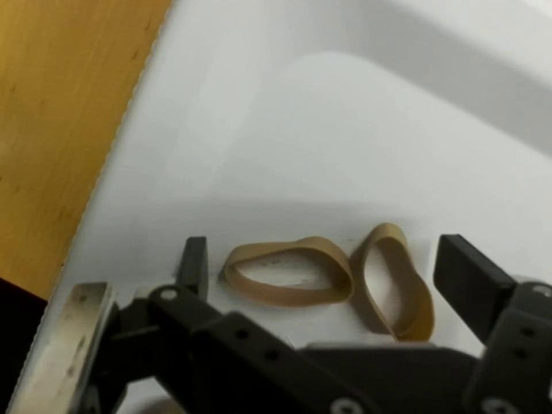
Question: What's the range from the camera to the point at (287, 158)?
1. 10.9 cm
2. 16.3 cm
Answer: 2. 16.3 cm

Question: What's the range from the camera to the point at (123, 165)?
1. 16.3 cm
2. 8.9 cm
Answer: 1. 16.3 cm

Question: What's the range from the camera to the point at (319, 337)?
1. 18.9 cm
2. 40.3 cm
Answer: 1. 18.9 cm

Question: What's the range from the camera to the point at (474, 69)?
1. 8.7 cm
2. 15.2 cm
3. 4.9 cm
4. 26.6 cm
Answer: 2. 15.2 cm

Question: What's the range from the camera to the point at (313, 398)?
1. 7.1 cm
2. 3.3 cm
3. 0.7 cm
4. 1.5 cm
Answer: 1. 7.1 cm

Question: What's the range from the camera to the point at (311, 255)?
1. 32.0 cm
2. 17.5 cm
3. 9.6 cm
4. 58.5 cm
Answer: 2. 17.5 cm

